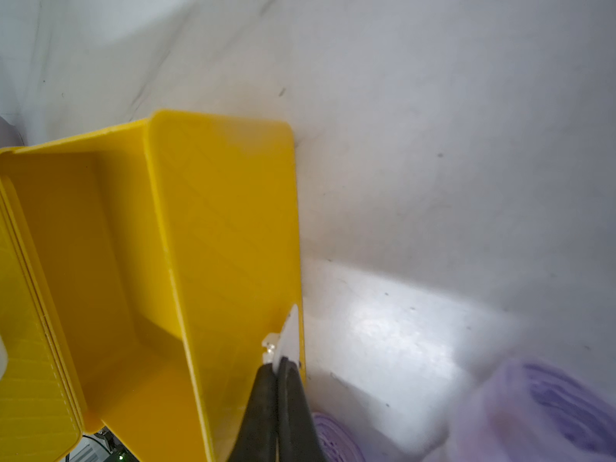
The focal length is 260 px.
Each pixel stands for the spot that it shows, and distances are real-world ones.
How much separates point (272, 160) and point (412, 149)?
4.9 cm

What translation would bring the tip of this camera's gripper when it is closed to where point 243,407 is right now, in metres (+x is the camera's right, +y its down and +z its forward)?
(-0.014, 0.011, 0.000)

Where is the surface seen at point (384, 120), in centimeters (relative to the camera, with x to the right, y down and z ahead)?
(2.6, -3.6, 9.4)

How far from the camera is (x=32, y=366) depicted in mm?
135

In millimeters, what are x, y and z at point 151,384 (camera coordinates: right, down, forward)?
(-135, 123, 207)

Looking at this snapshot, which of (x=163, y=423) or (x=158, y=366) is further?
(x=158, y=366)

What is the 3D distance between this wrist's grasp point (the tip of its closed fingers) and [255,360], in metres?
0.01

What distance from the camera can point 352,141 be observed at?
0.10 metres

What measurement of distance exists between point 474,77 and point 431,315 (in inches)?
2.95

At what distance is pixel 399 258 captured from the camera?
10.4 cm

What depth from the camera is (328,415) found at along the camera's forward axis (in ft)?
0.48

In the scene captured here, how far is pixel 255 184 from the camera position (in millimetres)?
92

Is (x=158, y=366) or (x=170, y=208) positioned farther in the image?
(x=158, y=366)

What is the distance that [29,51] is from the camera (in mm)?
226

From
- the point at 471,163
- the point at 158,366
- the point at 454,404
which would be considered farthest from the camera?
the point at 158,366

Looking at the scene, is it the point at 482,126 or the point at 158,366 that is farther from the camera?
the point at 158,366

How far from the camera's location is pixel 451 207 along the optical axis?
0.09m

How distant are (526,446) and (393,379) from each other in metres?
0.05

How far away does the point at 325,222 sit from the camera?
116mm

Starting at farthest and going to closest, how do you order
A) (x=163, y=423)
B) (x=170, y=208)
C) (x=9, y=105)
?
(x=9, y=105) → (x=163, y=423) → (x=170, y=208)

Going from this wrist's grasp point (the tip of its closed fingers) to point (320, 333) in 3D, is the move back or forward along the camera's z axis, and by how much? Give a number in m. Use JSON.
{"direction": "forward", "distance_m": 0.039}

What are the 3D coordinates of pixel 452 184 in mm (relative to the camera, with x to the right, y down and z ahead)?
(46, -14, 90)

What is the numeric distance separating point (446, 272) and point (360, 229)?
3.3 centimetres

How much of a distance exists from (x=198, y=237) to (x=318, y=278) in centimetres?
6.8

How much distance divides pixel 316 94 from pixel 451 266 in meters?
0.08

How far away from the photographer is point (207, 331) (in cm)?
7.7

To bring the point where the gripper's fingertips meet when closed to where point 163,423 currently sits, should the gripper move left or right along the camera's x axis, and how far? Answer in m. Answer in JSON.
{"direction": "left", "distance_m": 0.095}
